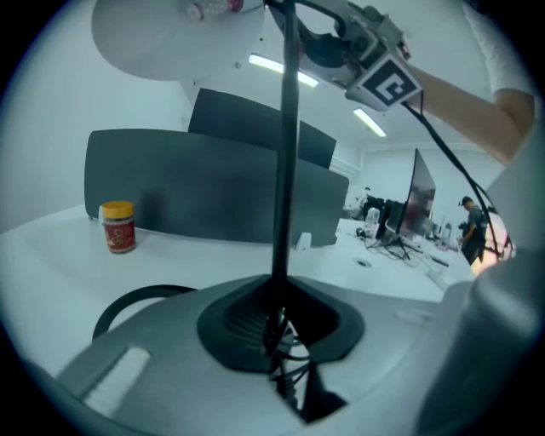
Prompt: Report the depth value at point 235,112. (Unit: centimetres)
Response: 36.6 cm.

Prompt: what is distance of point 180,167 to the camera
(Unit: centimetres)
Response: 24.7 cm.

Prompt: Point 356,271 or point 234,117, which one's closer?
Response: Point 356,271.

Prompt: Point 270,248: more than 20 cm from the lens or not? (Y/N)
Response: Y.

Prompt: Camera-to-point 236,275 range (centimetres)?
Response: 22.8 cm.

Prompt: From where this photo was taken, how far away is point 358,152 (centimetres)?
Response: 366.6 cm.

